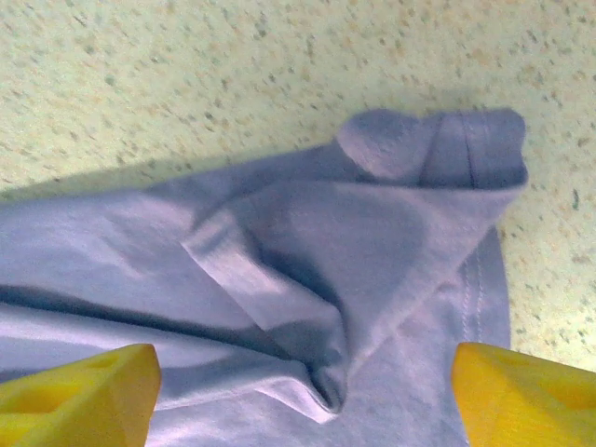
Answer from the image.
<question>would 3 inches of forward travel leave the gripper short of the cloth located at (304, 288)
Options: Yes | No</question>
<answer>No</answer>
